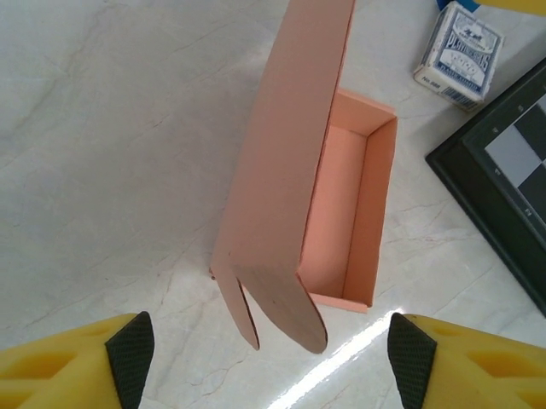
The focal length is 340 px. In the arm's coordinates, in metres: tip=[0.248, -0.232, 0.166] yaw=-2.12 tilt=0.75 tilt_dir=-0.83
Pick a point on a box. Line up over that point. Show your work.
Box: pixel (455, 68)
Going straight down, the gripper lands at: (216, 310)
Gap right in the picture ≈ 0.209 m
Gap up in the picture ≈ 0.210 m
Picture right, in the arm's axes = (cos(yaw), sin(yaw)) = (cos(-2.12), sin(-2.12)) = (-0.522, -0.853)
Picture up, in the arm's axes = (-sin(yaw), cos(yaw)) = (0.853, -0.522)
Move = gap right × picture right + gap up × picture up = 0.209 × (-0.522, -0.853) + 0.210 × (0.853, -0.522) = (0.070, -0.288) m
Target = tip + move = (0.248, -0.232) + (0.070, -0.288) = (0.318, -0.520) m
Length of the move = √(0.070² + (-0.288)²) = 0.296 m
Lined up already (within 0.02 m)? 0.296 ≥ 0.02, so no
